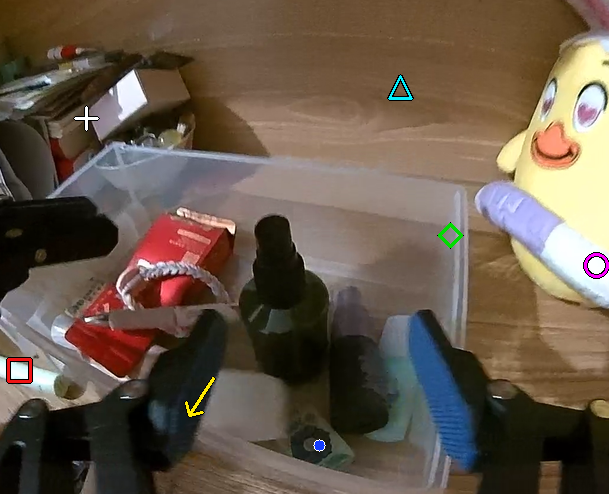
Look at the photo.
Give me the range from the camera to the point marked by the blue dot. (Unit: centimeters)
Maybe 15.2 centimetres.
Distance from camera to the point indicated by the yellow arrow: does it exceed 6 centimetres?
yes
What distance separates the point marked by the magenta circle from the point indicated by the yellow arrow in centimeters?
Straight line: 17.8 centimetres.
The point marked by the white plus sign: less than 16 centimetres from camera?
no
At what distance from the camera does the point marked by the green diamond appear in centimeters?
I'd estimate 18.8 centimetres.
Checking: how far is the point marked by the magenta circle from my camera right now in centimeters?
13.5 centimetres from the camera.
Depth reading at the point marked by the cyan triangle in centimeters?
27.8 centimetres or so.
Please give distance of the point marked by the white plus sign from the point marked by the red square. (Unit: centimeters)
Straight line: 23.7 centimetres.
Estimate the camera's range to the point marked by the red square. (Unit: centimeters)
17.9 centimetres, roughly.
